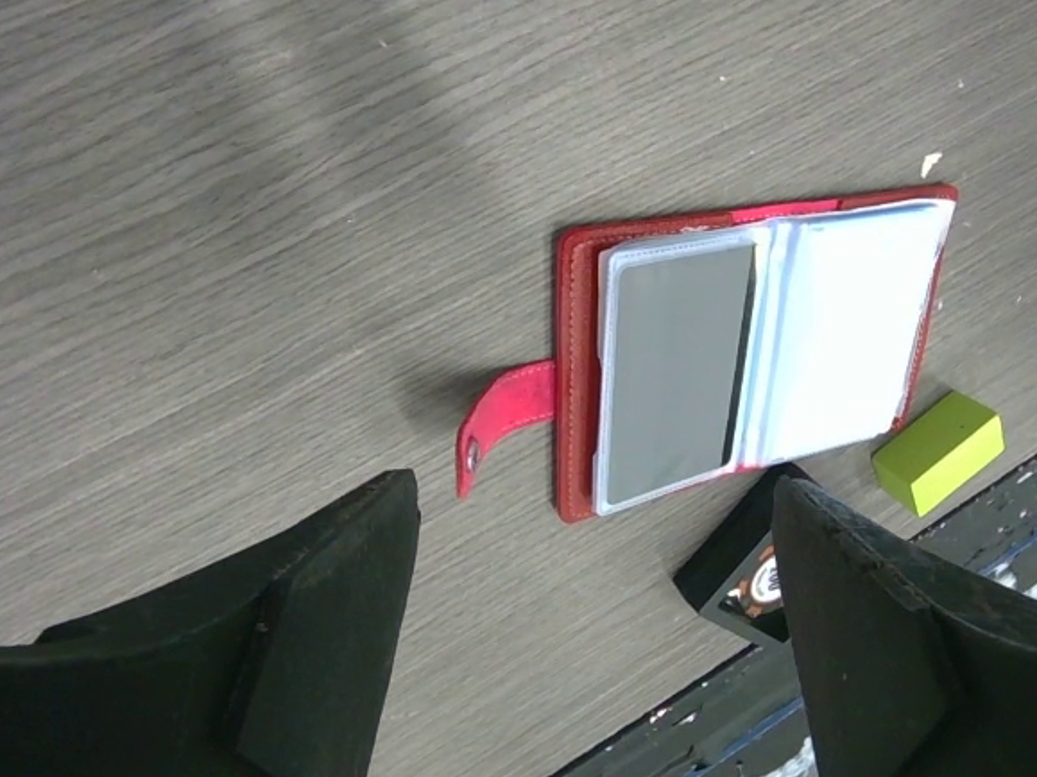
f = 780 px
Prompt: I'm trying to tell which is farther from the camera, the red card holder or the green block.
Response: green block

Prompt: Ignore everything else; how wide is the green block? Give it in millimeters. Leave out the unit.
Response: 33

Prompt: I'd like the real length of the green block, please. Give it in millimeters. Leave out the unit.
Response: 55

